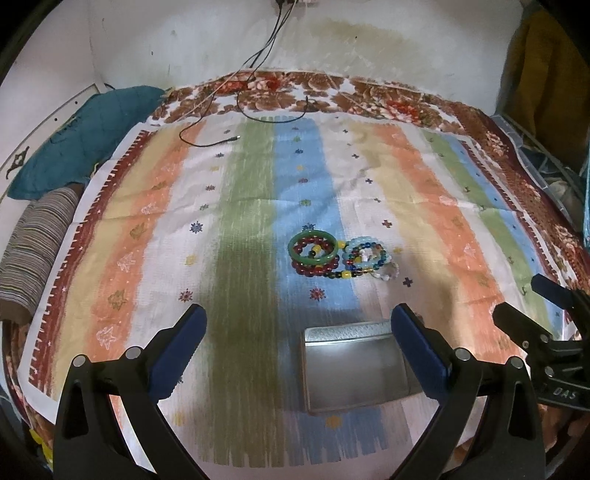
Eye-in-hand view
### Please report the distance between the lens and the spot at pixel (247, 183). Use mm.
432 millimetres

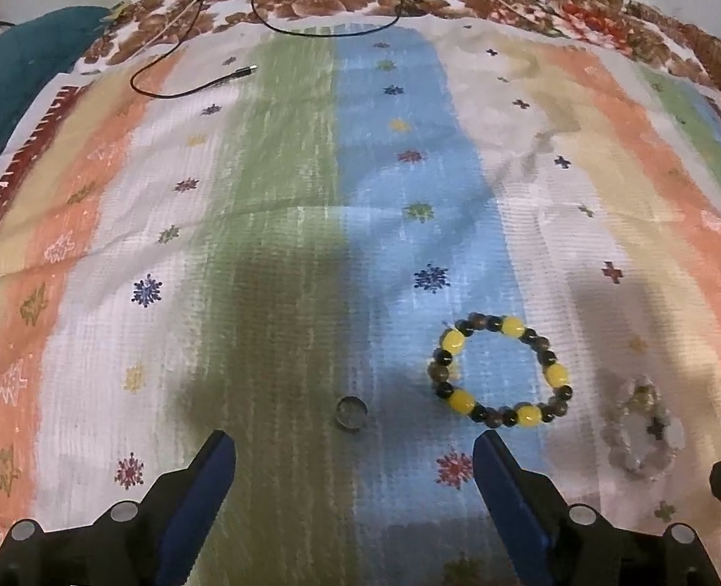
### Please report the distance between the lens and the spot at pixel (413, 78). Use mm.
376 millimetres

